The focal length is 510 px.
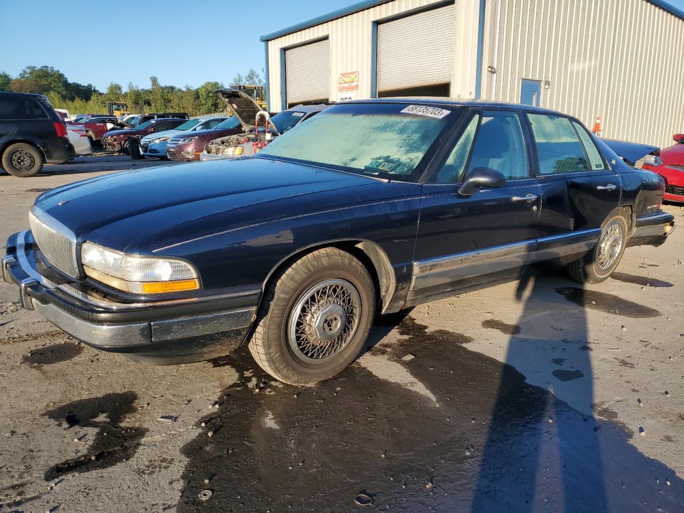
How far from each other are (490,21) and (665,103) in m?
9.56

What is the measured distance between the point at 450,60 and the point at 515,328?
11.3 meters

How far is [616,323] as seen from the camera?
3.95 m

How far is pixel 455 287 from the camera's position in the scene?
11.3 ft

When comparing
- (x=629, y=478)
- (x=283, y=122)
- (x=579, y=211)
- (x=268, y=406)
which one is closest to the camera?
(x=629, y=478)

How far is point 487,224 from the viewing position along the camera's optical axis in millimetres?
3430

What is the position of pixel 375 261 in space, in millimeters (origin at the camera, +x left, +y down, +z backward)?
(-195, 26, -2967)

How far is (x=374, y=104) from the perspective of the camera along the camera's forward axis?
152 inches

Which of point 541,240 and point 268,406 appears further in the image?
point 541,240

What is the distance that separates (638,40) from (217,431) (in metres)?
18.2

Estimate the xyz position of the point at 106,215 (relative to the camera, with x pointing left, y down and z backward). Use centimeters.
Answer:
(117, -21, -253)

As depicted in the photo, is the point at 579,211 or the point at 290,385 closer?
the point at 290,385

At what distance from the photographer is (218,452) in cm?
229

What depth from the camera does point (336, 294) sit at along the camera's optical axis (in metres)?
2.83

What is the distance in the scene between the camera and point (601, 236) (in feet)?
15.2

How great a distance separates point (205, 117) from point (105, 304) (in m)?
17.6

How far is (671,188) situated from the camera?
8.62 metres

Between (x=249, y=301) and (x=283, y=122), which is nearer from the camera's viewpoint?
(x=249, y=301)

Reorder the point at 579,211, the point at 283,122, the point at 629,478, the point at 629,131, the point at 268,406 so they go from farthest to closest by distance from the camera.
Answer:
the point at 629,131
the point at 283,122
the point at 579,211
the point at 268,406
the point at 629,478

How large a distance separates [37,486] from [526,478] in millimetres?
2012

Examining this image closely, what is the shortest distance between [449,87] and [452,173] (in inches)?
454

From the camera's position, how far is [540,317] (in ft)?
13.2

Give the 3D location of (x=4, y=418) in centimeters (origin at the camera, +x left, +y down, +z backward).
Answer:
(164, 79, -247)
